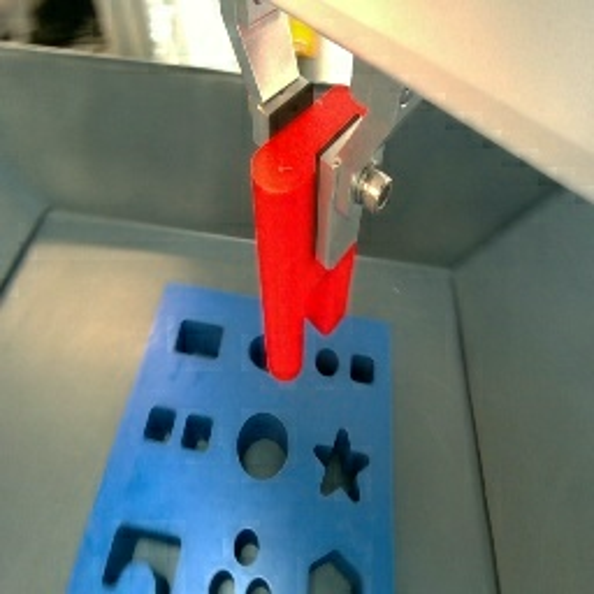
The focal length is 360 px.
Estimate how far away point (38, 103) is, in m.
0.396
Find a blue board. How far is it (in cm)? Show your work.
Pixel: (221, 474)
Edge pixels: (117, 439), (390, 439)
Size in pixels = 390 - 117 = 273 px
Actual size: about 22.9 cm
Distance from the camera = focal length * actual size / size in pixels = 360 * 22.9 / 273 = 30.2 cm
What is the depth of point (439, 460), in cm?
35.1
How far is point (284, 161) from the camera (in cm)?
12.2
